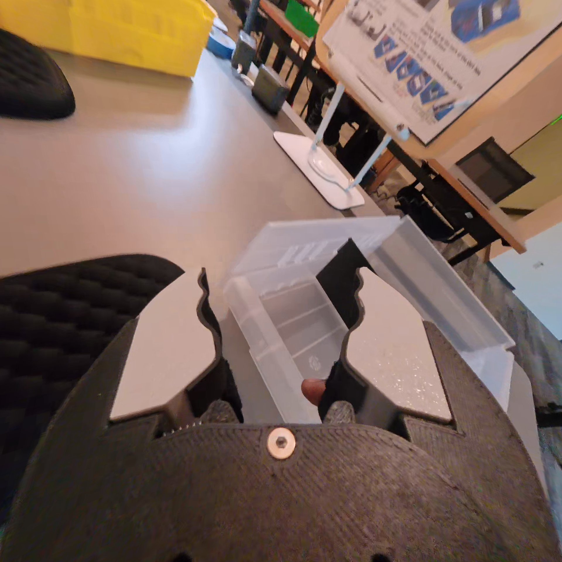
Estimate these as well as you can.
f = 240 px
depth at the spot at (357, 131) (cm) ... 187
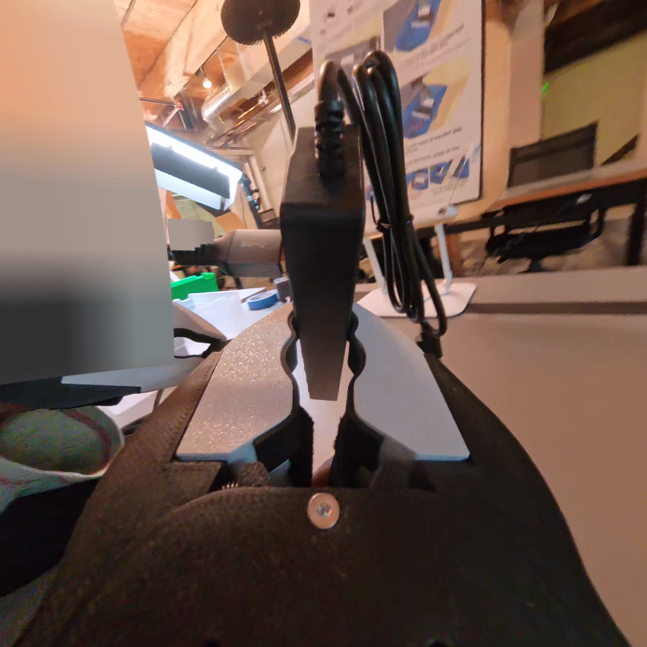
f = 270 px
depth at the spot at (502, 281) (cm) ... 52
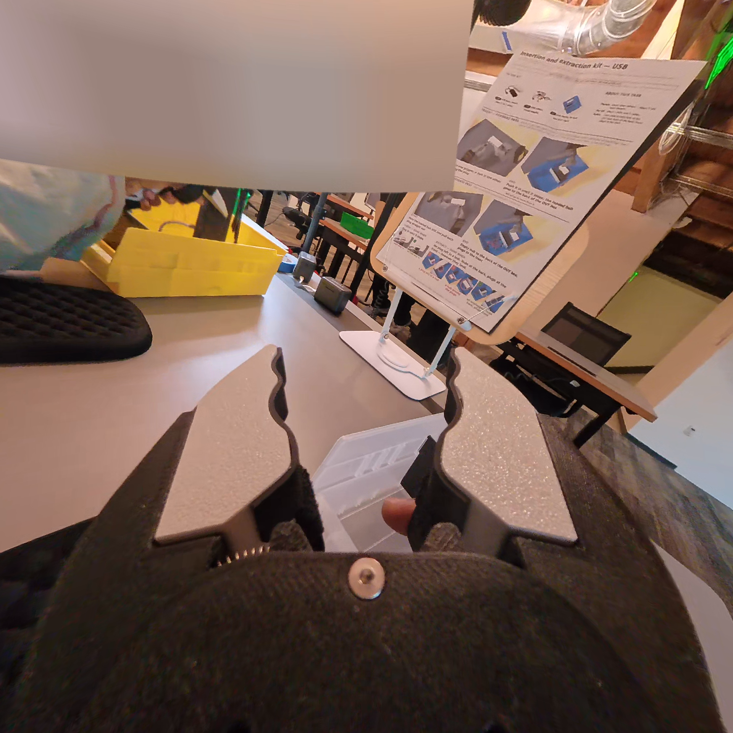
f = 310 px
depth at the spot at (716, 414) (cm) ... 328
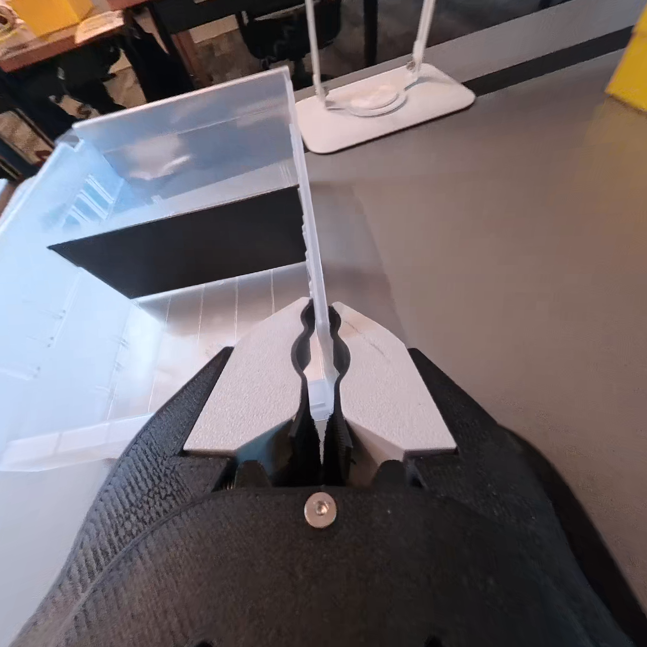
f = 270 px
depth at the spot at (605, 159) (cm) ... 26
